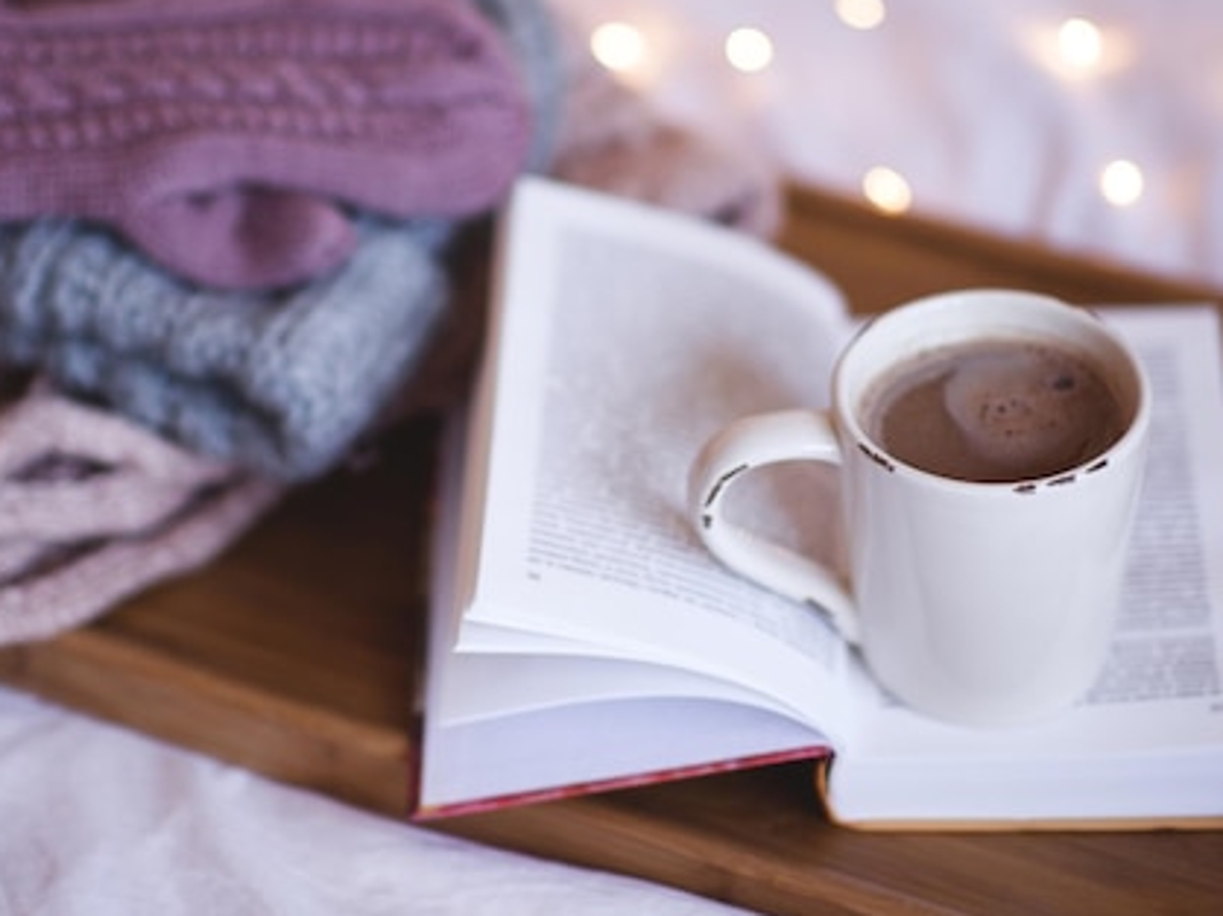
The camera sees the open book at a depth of eighty-three centimetres.
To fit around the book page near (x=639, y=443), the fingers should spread fourteen centimetres.
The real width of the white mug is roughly twelve centimetres.
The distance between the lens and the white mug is eighty centimetres.
